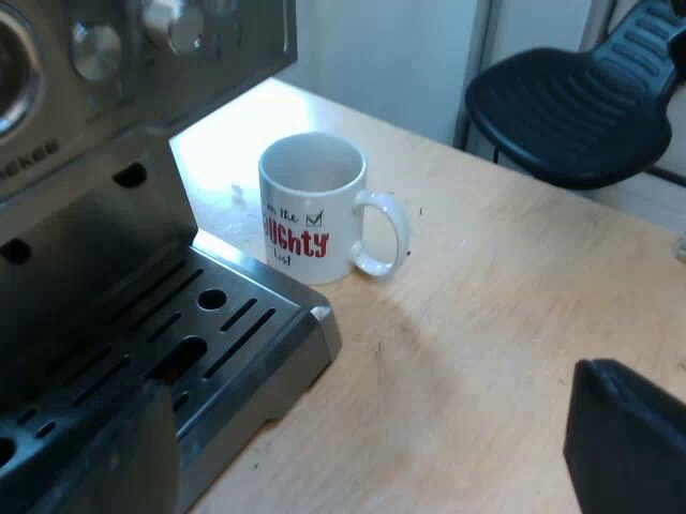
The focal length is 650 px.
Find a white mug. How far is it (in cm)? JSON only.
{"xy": [312, 208], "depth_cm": 45.9}
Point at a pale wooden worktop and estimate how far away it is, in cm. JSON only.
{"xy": [483, 353], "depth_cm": 47.7}
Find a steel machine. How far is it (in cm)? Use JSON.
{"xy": [97, 246], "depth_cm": 40.1}
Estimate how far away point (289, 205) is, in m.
0.460
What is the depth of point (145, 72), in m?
0.240
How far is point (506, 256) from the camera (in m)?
0.553
